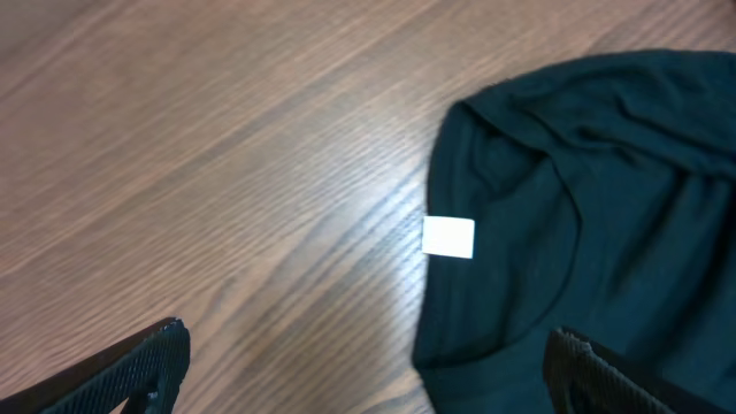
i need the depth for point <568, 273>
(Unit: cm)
25.5
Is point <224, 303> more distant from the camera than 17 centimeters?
yes
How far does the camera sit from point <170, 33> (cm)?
29.9
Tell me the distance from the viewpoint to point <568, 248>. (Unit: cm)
25.8
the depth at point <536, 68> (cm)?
28.8
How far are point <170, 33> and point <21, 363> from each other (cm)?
26.3
